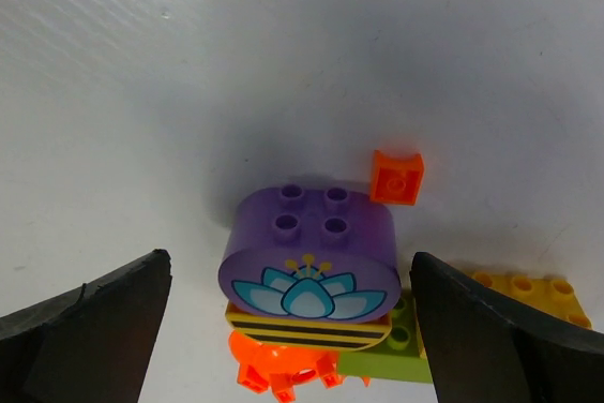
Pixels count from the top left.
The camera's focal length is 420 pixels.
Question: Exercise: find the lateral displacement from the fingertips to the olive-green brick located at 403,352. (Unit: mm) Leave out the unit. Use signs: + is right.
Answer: +46

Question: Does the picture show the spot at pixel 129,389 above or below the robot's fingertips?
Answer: below

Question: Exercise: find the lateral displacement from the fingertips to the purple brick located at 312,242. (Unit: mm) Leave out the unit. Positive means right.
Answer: +8

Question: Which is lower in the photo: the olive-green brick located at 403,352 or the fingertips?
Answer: the olive-green brick located at 403,352

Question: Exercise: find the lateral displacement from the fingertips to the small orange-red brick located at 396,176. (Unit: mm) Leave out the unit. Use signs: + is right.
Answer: +36

